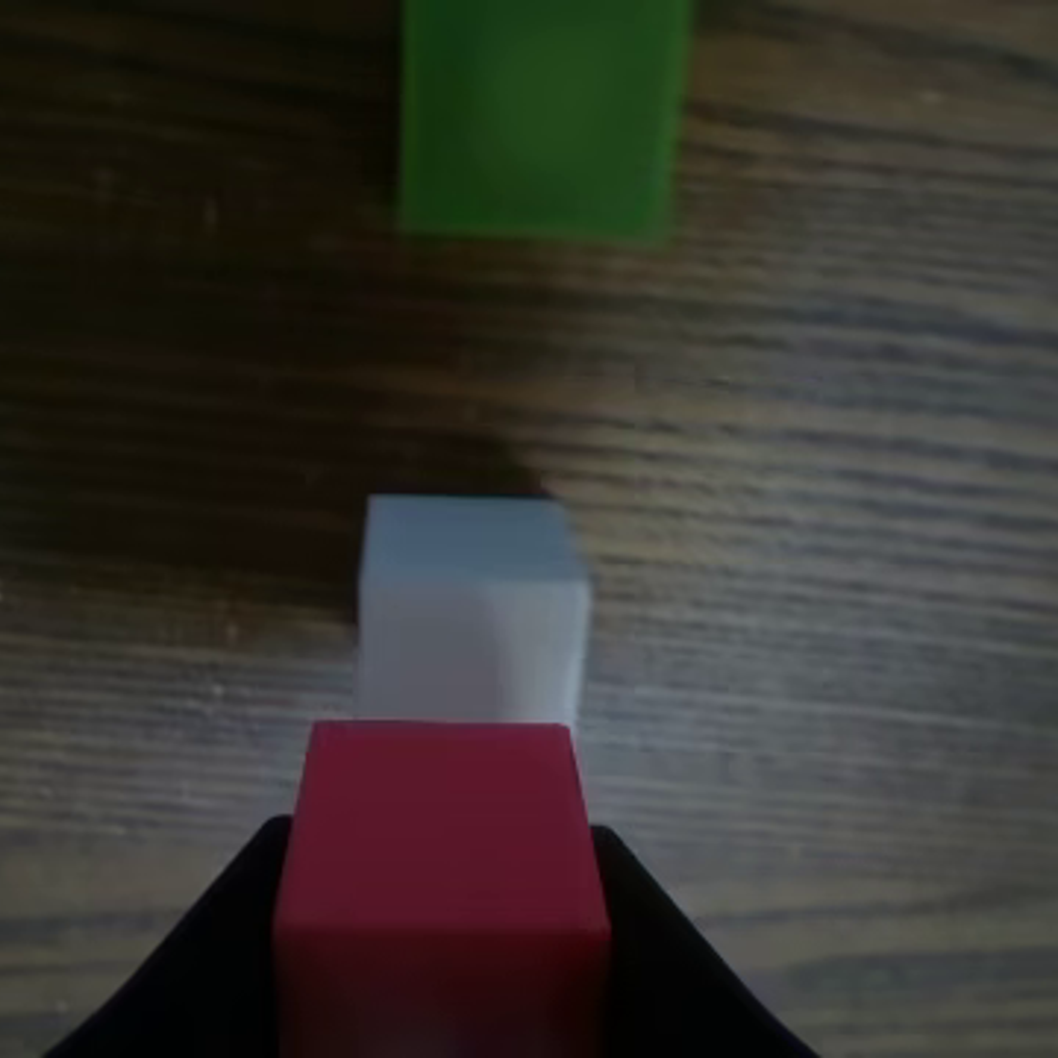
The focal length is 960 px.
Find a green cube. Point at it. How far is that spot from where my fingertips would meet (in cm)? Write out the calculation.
Where the fingertips would meet: at (428, 883), depth ≈ 9.6 cm
Green cube: at (542, 110), depth ≈ 8.5 cm
Ahead = object depth − fingertip depth = 8.5 − 9.6 = -1.1 cm
Right of the fingertips ≈ 1.0 cm
Down from the fingertips ≈ -7.4 cm
Distance = √(ahead² + right² + down²) = √((-1.1)² + 1.0² + (-7.4)²) = 7.5 cm
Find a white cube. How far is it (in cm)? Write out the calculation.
Pixel: (471, 601)
Edge pixels: (361, 606), (590, 615)
Size in the image = √((590 − 361)² + (615 − 606)²) = 229 px
Real size ≈ 2.5 cm
Distance = focal length × real size ÷ size in the image = 960 × 2.5 ÷ 229 = 10.5 cm
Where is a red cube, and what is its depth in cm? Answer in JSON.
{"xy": [445, 862], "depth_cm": 7.7}
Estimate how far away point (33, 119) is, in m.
0.11
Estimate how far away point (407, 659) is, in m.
0.11
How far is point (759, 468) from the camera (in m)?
0.13
